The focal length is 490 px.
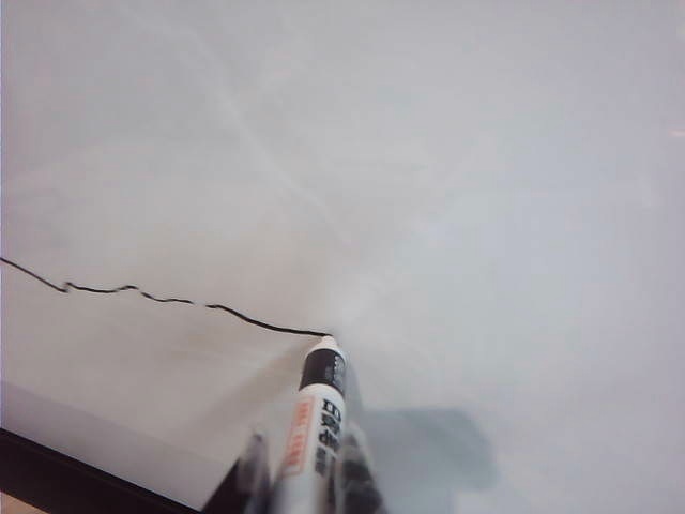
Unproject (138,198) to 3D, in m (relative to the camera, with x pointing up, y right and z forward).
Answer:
(0.023, -0.086, 0.201)

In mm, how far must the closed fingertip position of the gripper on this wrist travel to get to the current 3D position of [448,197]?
89

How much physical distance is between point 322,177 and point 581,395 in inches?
4.59

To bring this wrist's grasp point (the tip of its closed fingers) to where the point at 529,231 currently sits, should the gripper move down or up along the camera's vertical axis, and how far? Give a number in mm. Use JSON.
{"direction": "up", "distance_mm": 44}

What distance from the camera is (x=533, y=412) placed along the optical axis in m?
0.18

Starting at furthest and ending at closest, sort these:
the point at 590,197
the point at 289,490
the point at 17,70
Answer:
the point at 17,70, the point at 590,197, the point at 289,490

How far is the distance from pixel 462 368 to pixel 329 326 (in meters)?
0.06

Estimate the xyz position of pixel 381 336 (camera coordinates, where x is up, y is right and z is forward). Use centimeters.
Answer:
(-3.2, 1.3, 18.9)

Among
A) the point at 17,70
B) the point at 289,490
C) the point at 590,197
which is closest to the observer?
the point at 289,490

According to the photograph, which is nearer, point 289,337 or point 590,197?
point 590,197

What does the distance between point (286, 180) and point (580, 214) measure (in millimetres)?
95

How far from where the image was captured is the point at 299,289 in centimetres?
19.3

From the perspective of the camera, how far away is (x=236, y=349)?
0.23m

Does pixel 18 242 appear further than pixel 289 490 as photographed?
Yes

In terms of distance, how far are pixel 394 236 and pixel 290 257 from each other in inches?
1.73

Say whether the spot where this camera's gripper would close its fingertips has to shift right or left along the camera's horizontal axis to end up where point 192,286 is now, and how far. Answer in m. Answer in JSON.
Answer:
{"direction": "left", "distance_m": 0.060}

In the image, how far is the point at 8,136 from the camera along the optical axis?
0.21m

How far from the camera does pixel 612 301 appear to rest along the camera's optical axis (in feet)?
0.49

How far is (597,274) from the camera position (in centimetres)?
14.7

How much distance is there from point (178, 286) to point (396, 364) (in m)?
0.10

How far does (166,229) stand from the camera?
0.20m

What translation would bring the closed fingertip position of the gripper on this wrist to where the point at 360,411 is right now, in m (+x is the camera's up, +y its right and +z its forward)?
(-0.032, 0.014, 0.120)

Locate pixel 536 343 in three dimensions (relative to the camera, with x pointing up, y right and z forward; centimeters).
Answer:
(-3.0, 6.4, 16.5)

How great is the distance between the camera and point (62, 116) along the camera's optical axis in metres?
0.19

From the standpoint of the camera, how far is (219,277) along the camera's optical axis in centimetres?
20.6

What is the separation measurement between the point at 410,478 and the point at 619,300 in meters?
0.13

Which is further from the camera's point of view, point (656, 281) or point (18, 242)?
point (18, 242)
